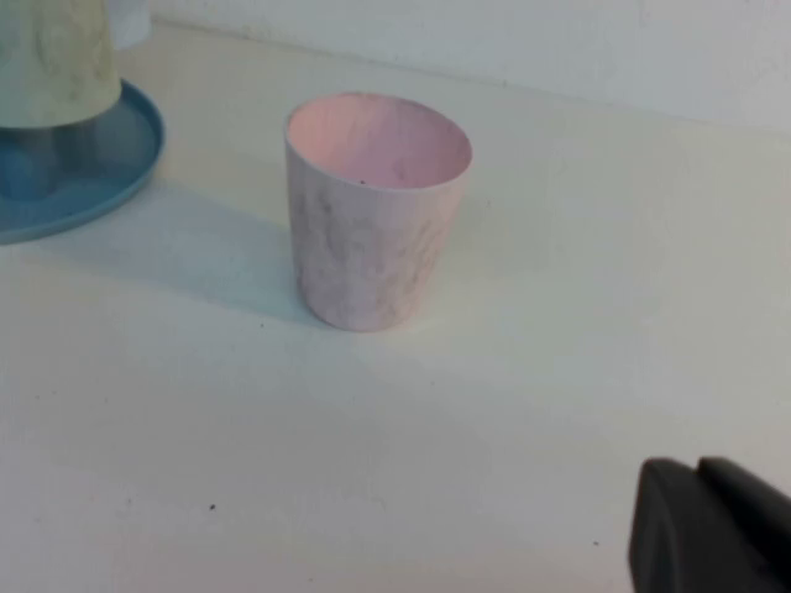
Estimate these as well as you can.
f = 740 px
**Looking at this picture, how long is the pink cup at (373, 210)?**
10.9cm

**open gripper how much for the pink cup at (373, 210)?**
7.2cm

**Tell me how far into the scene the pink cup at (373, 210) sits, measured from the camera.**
29.5cm

